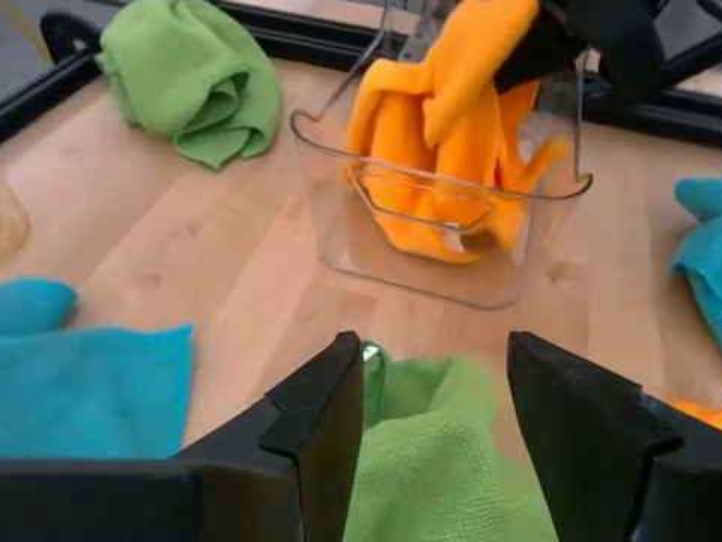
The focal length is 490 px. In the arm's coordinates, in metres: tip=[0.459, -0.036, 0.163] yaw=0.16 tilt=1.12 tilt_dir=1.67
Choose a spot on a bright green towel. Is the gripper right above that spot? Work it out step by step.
Bright green towel: pixel (452, 450)
Going straight down, the gripper lands at: (392, 497)
Error right in the image ≈ 0.020 m
Error up in the image ≈ 0.013 m
Image right, in the arm's axes = (cos(yaw), sin(yaw)) = (cos(0.16), sin(0.16)) = (0.987, 0.159)
Image up, in the arm's axes = (-sin(yaw), cos(yaw)) = (-0.159, 0.987)
Move = error right × image right + error up × image up = 0.020 × (0.987, 0.159) + 0.013 × (-0.159, 0.987) = (0.018, 0.016) m
New position = tip + move = (0.459, -0.036) + (0.018, 0.016) = (0.477, -0.020) m
Distance to move = √(0.018² + 0.016²) = 0.024 m
Lined up (within 0.02 m)? 0.024 ≥ 0.02, so no
